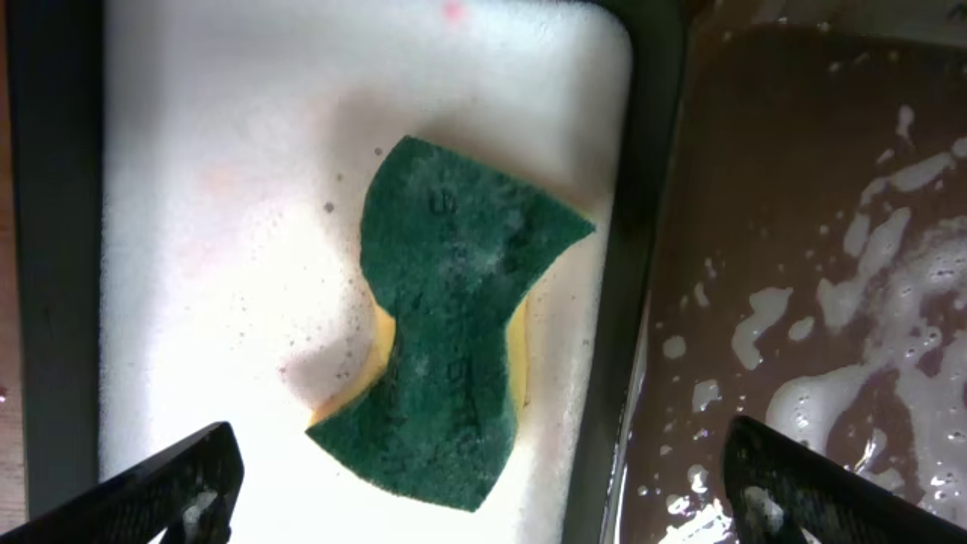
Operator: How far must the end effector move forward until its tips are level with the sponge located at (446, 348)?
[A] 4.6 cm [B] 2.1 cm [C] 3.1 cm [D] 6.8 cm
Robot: D
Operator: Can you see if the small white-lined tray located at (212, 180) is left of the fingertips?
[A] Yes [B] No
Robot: A
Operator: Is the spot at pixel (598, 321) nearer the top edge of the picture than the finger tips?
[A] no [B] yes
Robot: B
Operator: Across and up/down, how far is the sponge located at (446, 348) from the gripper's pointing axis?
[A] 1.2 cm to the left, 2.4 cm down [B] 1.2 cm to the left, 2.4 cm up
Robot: A
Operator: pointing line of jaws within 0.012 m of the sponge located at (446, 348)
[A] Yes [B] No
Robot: B
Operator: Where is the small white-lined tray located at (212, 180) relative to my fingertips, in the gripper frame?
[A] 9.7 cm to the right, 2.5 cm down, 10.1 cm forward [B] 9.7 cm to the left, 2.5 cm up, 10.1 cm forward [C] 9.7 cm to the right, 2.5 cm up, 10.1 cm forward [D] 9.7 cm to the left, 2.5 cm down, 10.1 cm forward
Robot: B
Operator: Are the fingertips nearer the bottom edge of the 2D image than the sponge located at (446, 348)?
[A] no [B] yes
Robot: B
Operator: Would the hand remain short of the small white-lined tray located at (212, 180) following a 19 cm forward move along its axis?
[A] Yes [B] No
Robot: B
